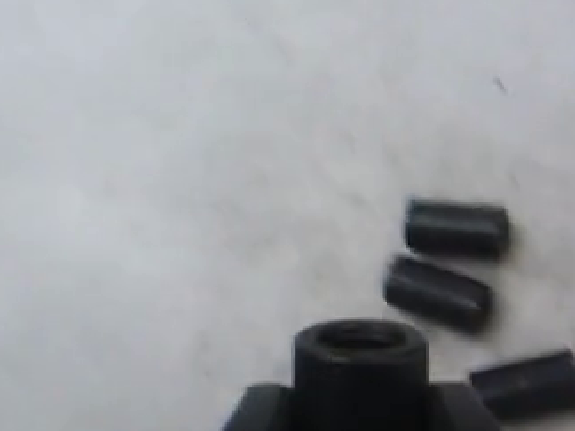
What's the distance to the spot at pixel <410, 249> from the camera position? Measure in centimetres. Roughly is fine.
30 centimetres.

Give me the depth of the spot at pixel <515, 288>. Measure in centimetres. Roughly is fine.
29 centimetres.

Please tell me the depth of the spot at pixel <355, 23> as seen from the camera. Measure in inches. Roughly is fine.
14 inches.

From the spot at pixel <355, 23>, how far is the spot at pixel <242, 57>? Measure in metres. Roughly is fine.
0.05 metres.

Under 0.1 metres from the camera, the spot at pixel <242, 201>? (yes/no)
No.

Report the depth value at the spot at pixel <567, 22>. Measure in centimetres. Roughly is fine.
32 centimetres.

